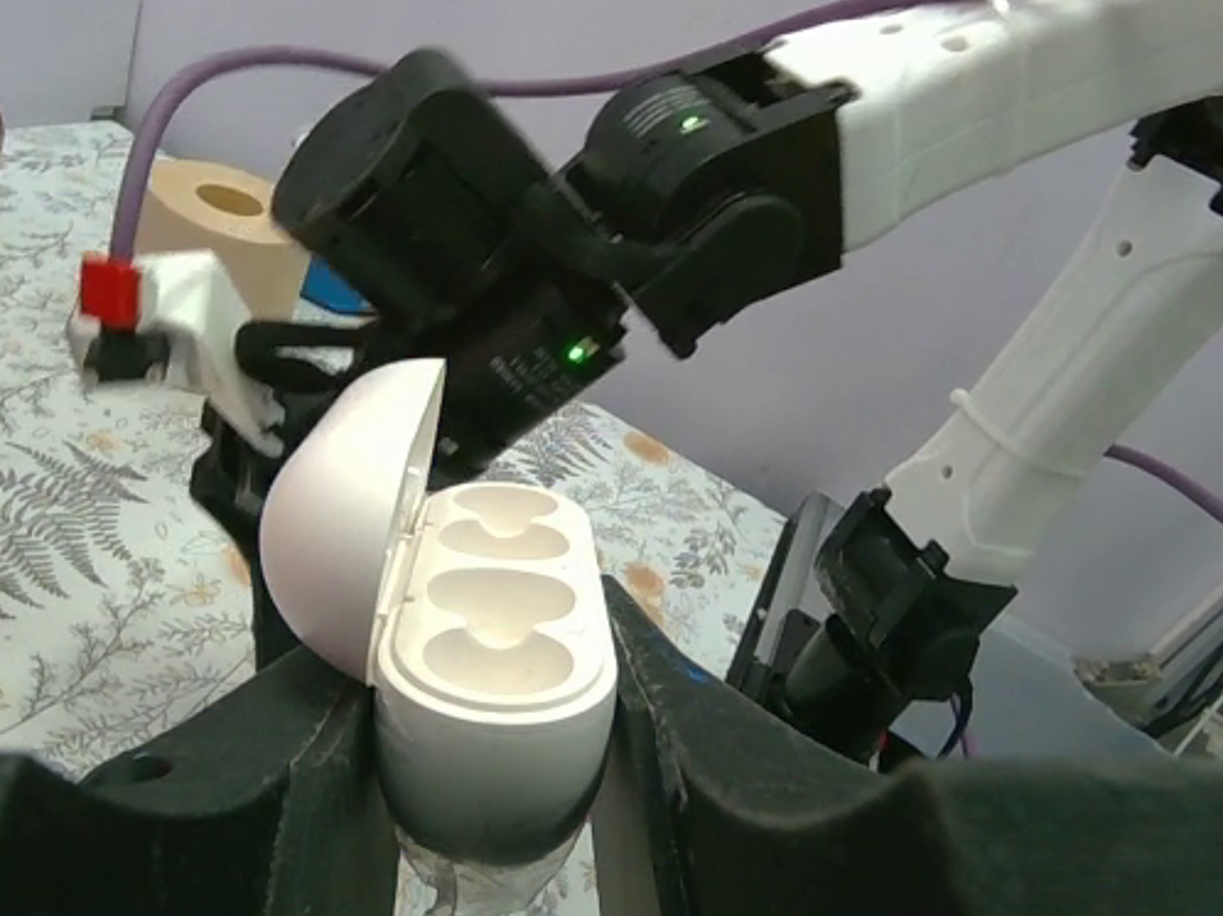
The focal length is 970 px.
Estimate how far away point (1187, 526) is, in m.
0.70
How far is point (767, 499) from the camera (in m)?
0.83
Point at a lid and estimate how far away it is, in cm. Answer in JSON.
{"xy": [342, 509], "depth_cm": 9.8}
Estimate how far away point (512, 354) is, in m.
0.31
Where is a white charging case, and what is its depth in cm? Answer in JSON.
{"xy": [453, 600], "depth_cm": 10.8}
